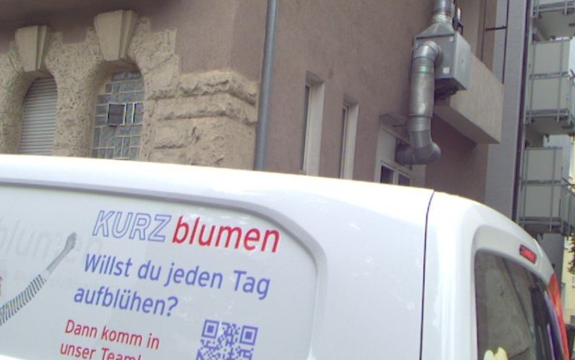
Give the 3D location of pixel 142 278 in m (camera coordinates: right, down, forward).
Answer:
(-0.36, 0.23, 1.79)

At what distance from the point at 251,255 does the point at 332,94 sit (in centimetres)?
797

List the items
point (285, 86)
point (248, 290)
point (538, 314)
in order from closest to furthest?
point (248, 290) → point (538, 314) → point (285, 86)

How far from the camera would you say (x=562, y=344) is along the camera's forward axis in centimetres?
208

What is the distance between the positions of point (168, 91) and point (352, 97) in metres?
2.96

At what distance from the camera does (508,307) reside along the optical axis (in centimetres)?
182

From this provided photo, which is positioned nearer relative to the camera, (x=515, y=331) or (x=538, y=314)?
(x=515, y=331)

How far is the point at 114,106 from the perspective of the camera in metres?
8.79

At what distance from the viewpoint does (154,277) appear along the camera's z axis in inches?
69.2

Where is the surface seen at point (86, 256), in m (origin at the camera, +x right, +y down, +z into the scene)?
(-0.56, 0.21, 2.04)

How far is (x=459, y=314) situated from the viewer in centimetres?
157

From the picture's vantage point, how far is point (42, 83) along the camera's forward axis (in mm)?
9747

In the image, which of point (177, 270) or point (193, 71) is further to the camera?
point (193, 71)

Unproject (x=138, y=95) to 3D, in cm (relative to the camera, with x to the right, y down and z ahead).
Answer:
(-176, -94, 874)

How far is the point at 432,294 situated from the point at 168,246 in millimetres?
749

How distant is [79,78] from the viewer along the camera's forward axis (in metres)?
8.98

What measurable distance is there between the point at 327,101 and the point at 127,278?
772cm

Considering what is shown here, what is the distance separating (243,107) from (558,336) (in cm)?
608

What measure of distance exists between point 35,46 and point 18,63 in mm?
433

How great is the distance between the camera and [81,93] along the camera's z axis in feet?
29.5

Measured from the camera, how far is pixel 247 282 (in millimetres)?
1749

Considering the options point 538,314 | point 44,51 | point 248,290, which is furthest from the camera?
point 44,51

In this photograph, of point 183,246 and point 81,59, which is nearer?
point 183,246
